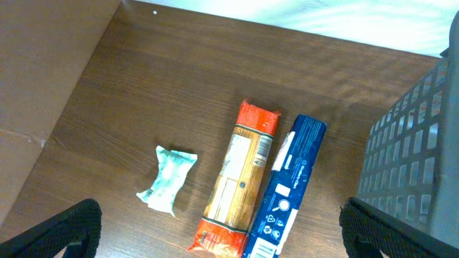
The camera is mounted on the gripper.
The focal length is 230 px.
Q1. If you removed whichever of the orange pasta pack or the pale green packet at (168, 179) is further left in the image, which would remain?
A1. the orange pasta pack

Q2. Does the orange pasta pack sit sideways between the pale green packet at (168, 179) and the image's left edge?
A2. no

